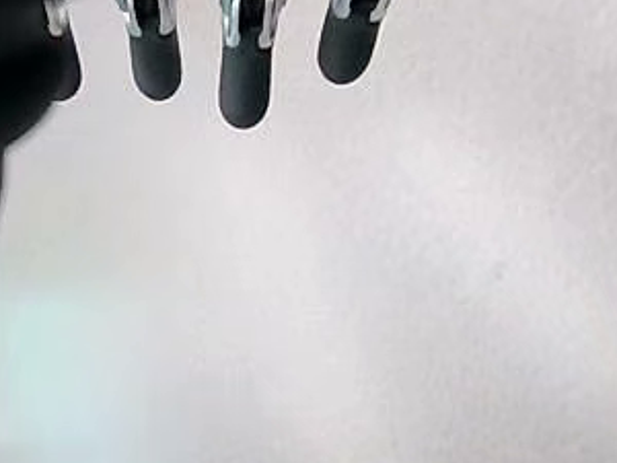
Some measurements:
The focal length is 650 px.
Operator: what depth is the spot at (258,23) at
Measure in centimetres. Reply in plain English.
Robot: The camera sees the spot at (258,23) at a depth of 16.4 centimetres.
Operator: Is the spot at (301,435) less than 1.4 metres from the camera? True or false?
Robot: True
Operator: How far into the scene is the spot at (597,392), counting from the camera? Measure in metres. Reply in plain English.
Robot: The spot at (597,392) has a depth from the camera of 0.695 metres.
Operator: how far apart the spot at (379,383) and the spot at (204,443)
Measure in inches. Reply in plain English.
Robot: Measured in 3D, the distance from the spot at (379,383) to the spot at (204,443) is 16.2 inches.
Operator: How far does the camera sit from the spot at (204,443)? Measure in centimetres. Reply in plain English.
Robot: In camera coordinates, the spot at (204,443) has a depth of 112.2 centimetres.
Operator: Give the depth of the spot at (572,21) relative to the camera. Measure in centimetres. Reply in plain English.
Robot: The spot at (572,21) lies at roughly 70.5 centimetres from the camera.
